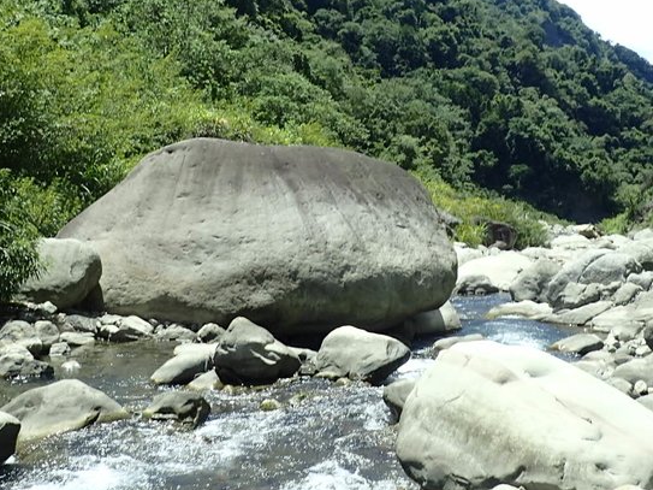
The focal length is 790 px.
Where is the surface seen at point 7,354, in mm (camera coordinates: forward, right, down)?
(7283, -2729, 942)

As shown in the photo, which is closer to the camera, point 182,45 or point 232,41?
point 182,45

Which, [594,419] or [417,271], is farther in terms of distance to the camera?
[417,271]

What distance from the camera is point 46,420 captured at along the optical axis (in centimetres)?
564

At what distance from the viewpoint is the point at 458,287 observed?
46.8ft

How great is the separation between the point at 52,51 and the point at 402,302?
7834mm

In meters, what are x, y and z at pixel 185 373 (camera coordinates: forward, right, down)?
(6.99, -1.18, 1.09)

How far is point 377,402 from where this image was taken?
20.9ft

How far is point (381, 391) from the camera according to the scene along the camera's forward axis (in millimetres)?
6723

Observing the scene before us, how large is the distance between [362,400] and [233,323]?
185 cm

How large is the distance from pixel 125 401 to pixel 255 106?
20.8 m

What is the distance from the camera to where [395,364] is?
24.4ft

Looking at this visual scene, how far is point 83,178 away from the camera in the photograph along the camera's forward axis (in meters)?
12.4

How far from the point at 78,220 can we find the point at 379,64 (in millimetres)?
51509

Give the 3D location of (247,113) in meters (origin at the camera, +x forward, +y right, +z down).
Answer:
(22.43, -2.16, -3.67)

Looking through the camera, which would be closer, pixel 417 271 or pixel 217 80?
pixel 417 271

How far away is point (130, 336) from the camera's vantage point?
8.37m

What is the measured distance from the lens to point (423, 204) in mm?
10083

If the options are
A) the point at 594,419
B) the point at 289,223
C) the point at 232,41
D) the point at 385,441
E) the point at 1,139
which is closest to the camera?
the point at 594,419

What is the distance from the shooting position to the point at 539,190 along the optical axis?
61.5 meters

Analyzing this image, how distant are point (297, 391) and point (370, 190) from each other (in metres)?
3.41

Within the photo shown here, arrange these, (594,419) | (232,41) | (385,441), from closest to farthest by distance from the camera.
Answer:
(594,419) → (385,441) → (232,41)

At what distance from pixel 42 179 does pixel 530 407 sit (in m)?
9.26
